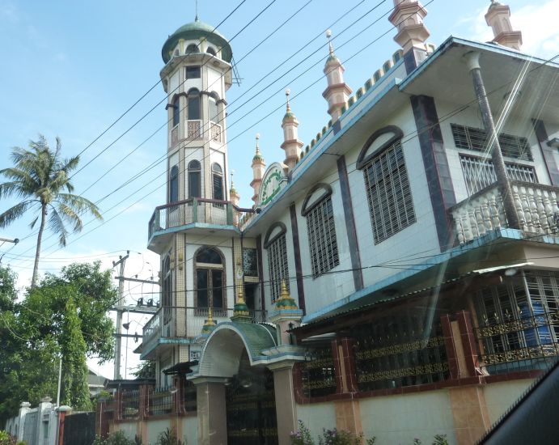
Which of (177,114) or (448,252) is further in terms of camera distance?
(177,114)

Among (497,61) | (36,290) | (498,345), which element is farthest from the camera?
(36,290)

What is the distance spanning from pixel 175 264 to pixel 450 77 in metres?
12.2

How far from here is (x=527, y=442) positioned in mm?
1557

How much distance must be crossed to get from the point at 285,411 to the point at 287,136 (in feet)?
35.5

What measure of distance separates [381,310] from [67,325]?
16.3 meters

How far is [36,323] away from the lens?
21906mm

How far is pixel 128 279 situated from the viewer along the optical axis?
3228 cm

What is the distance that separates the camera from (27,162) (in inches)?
1051

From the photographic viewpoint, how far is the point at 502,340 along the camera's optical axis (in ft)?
26.7

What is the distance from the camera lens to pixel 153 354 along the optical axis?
2038 cm

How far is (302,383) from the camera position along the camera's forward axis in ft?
35.4

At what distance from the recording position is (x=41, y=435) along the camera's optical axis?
2033 centimetres

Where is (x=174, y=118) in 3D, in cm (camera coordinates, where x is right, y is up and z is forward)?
(-473, 468, 2345)

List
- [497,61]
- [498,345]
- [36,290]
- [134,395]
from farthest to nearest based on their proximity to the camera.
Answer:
[36,290] > [134,395] > [497,61] > [498,345]

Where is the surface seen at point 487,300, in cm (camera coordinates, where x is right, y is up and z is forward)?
(365, -137, 916)

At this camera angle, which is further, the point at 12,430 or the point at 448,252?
the point at 12,430

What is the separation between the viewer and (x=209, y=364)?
13.6 metres

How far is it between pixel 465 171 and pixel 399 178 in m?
1.53

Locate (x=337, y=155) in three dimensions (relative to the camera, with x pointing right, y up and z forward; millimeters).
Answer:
(1674, 1918, 14984)

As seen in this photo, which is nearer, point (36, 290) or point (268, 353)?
point (268, 353)

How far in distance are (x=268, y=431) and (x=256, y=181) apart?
14165 mm

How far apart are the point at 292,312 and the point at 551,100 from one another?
8.11 metres
